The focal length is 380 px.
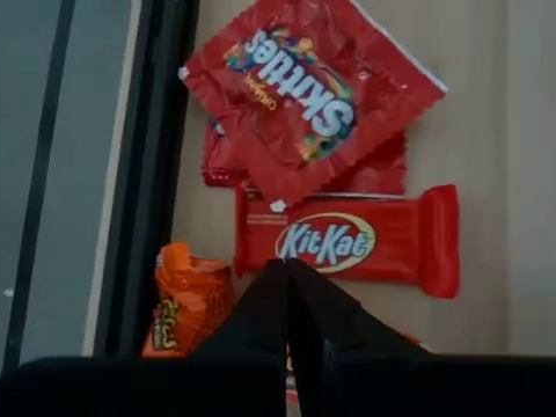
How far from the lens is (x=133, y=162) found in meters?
0.158

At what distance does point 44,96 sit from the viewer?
1.325 m

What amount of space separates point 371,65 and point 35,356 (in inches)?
57.15

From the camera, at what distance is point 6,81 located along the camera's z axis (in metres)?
1.390

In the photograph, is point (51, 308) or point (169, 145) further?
point (51, 308)

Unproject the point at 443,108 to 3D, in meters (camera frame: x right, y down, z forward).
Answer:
(0.061, -0.037, 0.146)

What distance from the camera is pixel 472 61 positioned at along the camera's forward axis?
0.145 meters

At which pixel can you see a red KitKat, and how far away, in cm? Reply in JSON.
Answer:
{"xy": [358, 241], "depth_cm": 13.8}

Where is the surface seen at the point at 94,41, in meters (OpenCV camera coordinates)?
(-0.661, -0.603, 1.293)

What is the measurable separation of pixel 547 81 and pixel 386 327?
0.398ft

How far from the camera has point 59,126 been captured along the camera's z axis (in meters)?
1.287

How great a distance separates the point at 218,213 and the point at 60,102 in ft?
4.679

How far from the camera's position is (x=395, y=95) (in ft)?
0.447

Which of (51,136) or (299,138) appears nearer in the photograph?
(299,138)

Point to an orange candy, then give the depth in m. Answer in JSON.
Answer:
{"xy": [184, 304], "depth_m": 0.132}

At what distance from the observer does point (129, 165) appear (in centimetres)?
15.8

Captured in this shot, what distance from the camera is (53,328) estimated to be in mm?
1176

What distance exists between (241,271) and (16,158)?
5.045 feet

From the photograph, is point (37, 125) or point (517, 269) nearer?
point (517, 269)
